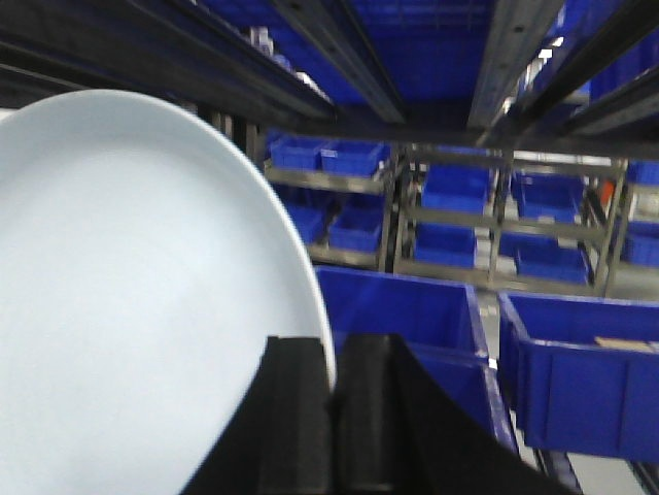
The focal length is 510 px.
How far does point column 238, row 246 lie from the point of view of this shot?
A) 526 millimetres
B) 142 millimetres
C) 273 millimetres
B
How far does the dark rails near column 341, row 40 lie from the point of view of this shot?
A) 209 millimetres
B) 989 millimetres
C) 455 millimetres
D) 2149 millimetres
C
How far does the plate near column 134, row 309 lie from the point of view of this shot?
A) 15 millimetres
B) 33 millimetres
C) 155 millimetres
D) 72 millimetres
C
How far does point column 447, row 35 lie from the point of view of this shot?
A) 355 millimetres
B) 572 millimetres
B
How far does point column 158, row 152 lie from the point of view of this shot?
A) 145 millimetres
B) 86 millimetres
A
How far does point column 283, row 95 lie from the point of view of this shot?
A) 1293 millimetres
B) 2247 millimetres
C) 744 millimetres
C
